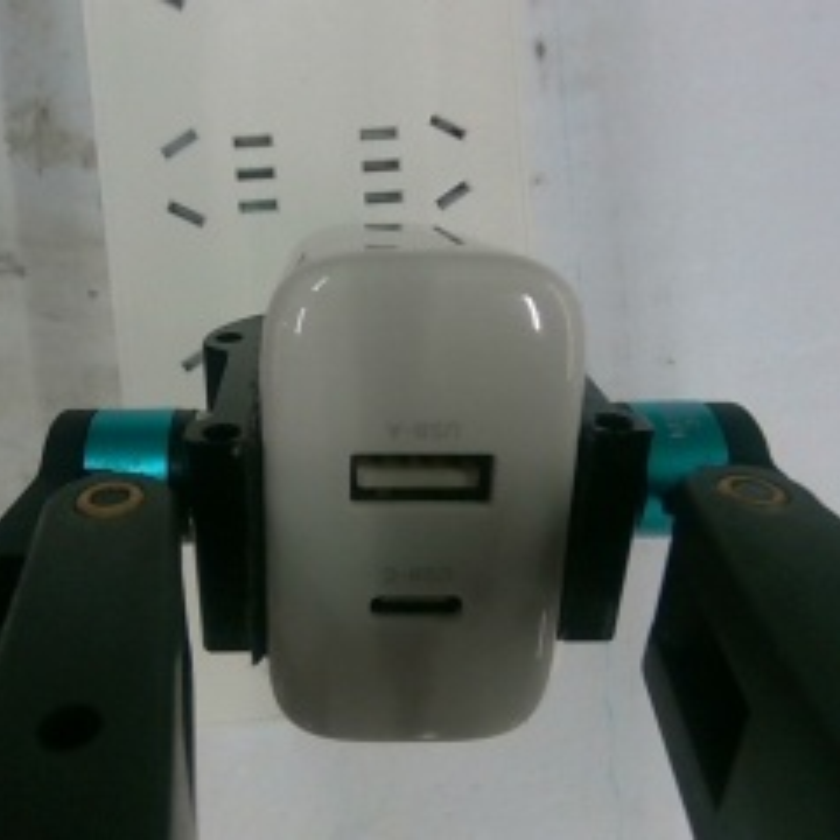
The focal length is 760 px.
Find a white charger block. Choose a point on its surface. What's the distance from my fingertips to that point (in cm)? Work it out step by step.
Where the fingertips would meet: pixel (384, 463), depth ≈ 11.2 cm
White charger block: pixel (421, 365), depth ≈ 7.9 cm
Forward = object depth − fingertip depth = 7.9 − 11.2 = -3.3 cm
Right of the fingertips ≈ 0.1 cm
Down from the fingertips ≈ -1.2 cm
Straight-line distance = √(forward² + right² + down²) = √((-3.3)² + 0.1² + (-1.2)²) = 3.5 cm
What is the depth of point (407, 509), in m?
0.084
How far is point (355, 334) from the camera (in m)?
0.078
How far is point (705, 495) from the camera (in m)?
0.076
